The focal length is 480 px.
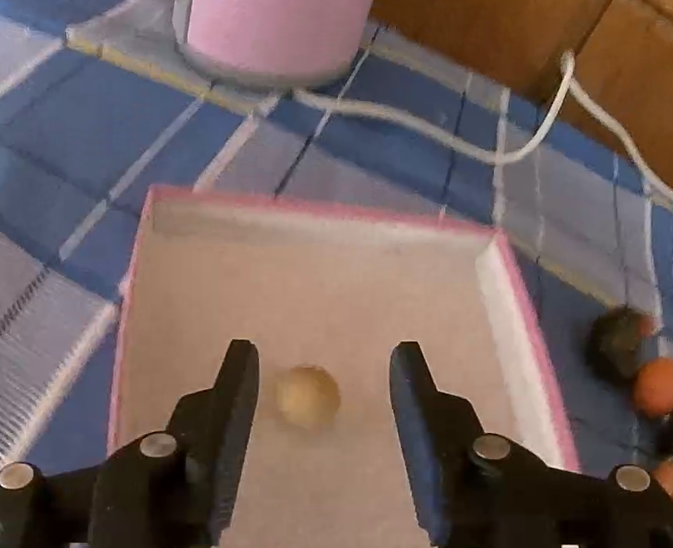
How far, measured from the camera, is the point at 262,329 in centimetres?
21.7

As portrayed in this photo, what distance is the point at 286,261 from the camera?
0.240m

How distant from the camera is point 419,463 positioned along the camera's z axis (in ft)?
0.270

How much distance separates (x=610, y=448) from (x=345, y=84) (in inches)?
12.50

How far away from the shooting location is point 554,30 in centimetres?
39.7

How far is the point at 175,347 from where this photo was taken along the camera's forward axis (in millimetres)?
199

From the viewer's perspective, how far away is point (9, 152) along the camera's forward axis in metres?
0.228

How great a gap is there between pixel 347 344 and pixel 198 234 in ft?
0.293

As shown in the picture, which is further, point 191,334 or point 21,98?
point 21,98

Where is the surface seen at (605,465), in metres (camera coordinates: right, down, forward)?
(0.160, 0.118, 0.239)

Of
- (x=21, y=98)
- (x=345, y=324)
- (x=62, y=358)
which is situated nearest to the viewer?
(x=62, y=358)

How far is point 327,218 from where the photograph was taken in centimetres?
23.5

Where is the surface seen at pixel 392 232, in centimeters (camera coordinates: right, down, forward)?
(2.9, -2.1, 24.7)

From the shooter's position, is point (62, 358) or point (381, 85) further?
point (381, 85)

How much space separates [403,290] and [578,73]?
346mm

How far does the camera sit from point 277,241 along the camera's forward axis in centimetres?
24.0

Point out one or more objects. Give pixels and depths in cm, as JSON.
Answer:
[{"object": "pink-rimmed box", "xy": [528, 314], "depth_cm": 23.8}]

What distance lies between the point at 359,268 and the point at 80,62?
247 mm
